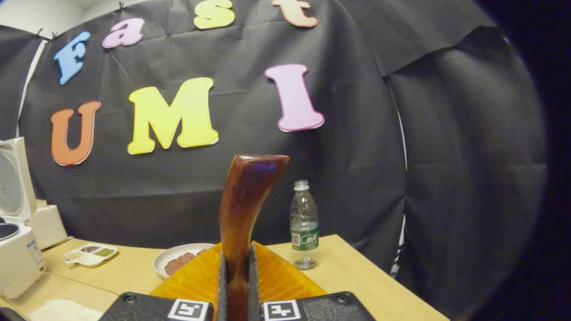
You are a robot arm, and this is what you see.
[request] Estimate the real-world distance between the spot at 215,206 and the spot at 104,165. Use a full sentence.
[reply] The distance from the spot at 215,206 to the spot at 104,165 is 486 millimetres.
[request] If I'm looking through this camera, how far away is the spot at 215,10? Use a full sentence.
[reply] From the look of it, the spot at 215,10 is 728 millimetres from the camera.
[request] Out of the spot at 394,137 and the spot at 215,206, which is closer in? Use a full sentence.
[reply] For the spot at 394,137 versus the spot at 215,206, closer to the camera is the spot at 215,206.
